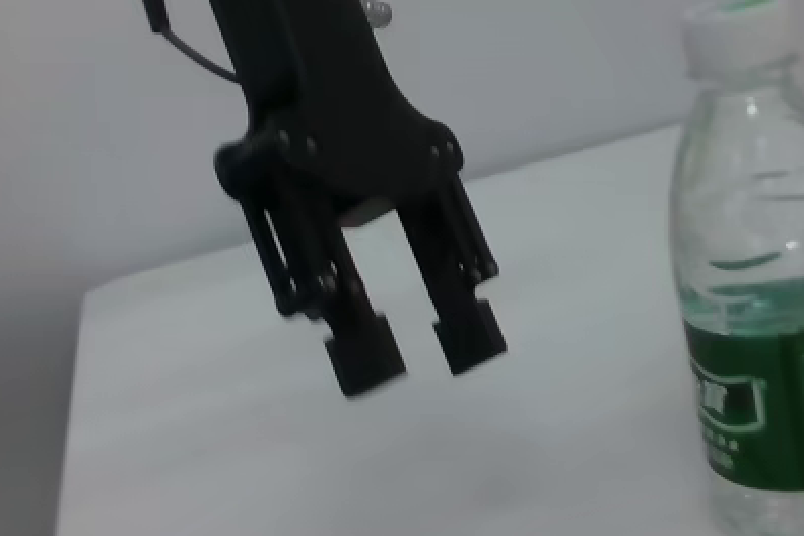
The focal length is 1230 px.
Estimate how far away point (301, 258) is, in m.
0.352
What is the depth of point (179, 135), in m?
0.893
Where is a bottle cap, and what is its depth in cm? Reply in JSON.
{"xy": [738, 37], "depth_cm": 35.4}
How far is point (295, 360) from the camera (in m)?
0.662
